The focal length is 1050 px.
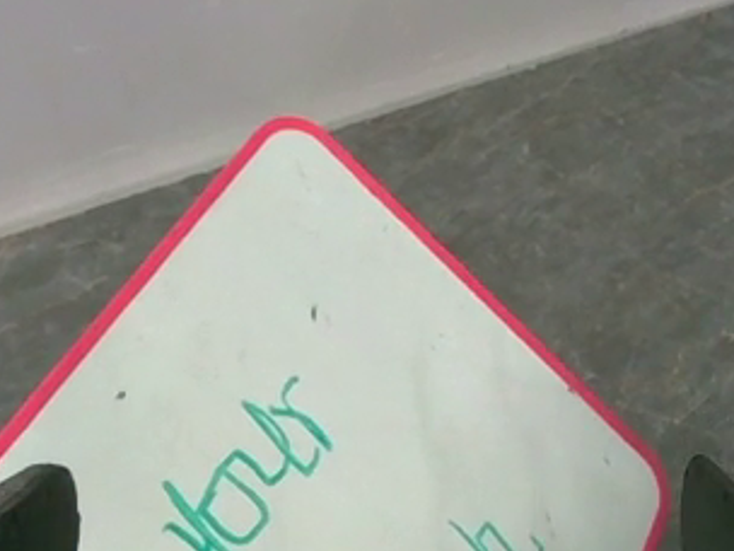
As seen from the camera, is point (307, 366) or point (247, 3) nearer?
point (307, 366)

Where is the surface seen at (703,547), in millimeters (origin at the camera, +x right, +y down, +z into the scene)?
(44, 36, 134)

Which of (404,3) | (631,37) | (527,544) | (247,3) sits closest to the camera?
(527,544)

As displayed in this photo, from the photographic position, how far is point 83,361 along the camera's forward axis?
382 millimetres

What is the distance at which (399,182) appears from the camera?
0.745m

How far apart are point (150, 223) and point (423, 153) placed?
201 mm

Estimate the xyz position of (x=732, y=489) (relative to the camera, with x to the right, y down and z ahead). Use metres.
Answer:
(0.045, 0.026, 0.125)

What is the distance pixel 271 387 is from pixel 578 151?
0.410 m

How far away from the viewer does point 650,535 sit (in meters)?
0.512

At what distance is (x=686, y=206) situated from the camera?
714 mm

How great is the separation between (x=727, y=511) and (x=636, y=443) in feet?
1.370

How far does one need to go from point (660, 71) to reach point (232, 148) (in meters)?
0.336

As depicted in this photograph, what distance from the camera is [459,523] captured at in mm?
451

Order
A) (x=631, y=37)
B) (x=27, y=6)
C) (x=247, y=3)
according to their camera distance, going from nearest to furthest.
(x=27, y=6) → (x=247, y=3) → (x=631, y=37)

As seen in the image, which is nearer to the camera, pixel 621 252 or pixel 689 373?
pixel 689 373

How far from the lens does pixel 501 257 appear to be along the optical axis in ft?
2.263

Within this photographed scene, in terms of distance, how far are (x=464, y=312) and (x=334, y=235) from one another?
75 mm

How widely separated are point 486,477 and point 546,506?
37mm

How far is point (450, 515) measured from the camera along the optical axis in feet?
1.474

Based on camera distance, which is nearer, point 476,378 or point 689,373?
point 476,378

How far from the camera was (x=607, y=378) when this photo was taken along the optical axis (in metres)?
0.617

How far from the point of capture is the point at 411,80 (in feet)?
2.675

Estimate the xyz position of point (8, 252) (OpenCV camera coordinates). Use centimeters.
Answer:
(-24.2, -1.4, 71.5)
